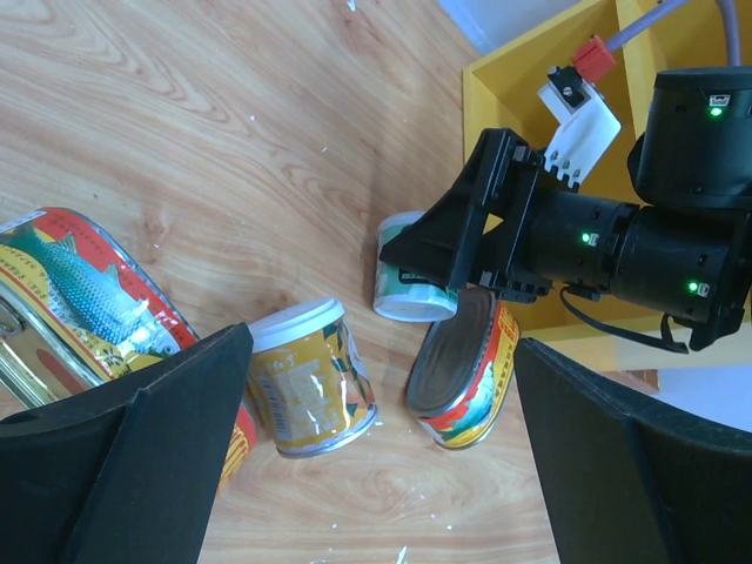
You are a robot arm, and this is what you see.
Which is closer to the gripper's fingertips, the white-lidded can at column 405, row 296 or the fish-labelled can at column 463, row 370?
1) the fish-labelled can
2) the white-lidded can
2
